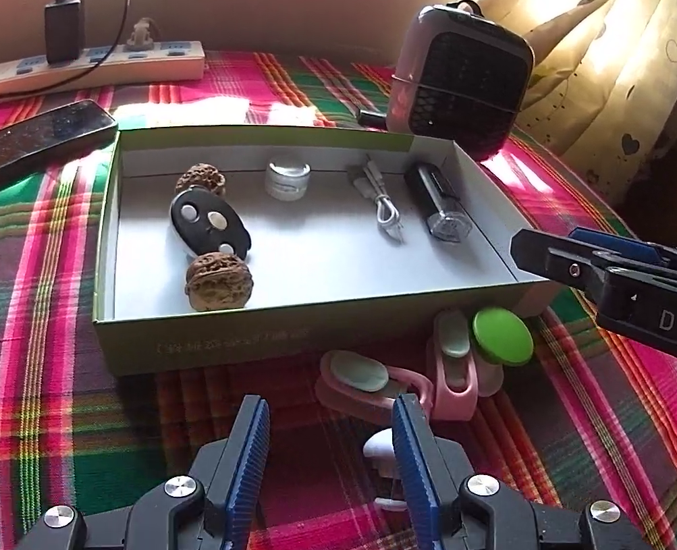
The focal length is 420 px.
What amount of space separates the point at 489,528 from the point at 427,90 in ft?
1.040

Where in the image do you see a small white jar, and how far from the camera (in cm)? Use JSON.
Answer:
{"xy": [289, 179], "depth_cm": 23.9}

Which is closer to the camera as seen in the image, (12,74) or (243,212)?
(243,212)

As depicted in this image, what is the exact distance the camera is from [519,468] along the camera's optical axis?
16.1 cm

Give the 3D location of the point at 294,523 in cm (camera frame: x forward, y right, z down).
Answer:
(12.6, -1.5, 8.6)

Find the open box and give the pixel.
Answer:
(106,275)

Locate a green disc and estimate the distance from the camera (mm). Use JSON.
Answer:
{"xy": [503, 337], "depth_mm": 173}

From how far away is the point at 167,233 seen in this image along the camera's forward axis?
0.678 feet

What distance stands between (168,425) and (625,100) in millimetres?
969

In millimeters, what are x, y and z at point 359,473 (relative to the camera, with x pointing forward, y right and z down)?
(146, 8, 75)

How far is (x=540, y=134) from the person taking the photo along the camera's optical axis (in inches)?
28.63

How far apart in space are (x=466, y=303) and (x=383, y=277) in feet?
0.170

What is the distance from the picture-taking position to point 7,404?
122 mm

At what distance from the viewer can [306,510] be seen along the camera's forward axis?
131 millimetres

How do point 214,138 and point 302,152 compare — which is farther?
point 302,152

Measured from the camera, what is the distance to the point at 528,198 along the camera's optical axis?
13.98 inches

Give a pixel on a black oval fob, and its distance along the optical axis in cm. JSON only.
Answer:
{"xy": [209, 224], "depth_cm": 18.9}

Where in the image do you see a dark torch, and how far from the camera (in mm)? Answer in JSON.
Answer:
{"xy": [439, 204], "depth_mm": 256}

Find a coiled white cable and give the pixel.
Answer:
(383, 204)

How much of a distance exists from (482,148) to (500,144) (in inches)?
0.74

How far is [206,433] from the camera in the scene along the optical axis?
14.2 centimetres

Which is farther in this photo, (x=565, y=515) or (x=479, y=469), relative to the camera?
(x=479, y=469)

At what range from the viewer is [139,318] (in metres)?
0.126
